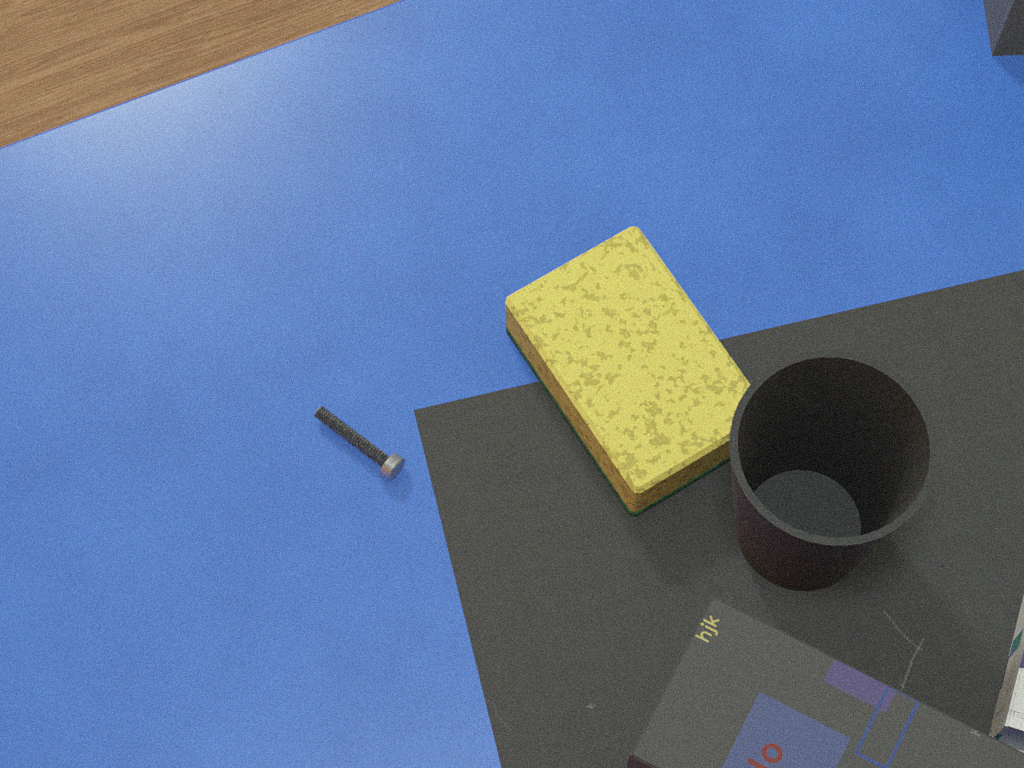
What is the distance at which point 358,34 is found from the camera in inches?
38.10

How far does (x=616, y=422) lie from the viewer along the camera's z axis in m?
0.862

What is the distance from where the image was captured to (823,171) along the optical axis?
3.089ft

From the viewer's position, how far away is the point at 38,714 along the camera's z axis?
854 millimetres

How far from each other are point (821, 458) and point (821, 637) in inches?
2.83

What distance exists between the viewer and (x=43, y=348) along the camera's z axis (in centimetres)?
91.2

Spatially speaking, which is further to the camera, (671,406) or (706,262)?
(706,262)

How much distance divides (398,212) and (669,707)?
0.338m

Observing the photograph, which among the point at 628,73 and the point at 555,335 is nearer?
the point at 555,335

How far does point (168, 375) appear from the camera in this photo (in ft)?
2.976

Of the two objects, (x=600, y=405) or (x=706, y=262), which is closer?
(x=600, y=405)

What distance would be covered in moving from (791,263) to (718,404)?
93mm

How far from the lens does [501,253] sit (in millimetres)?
927

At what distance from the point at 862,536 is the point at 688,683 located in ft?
0.453

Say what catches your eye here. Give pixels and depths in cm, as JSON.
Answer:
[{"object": "sponge", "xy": [630, 368], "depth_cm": 87.0}]

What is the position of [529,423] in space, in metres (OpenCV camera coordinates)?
(0.007, 0.016, 0.897)

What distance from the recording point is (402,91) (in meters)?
0.957

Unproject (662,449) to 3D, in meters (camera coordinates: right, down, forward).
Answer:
(0.060, 0.026, 0.858)
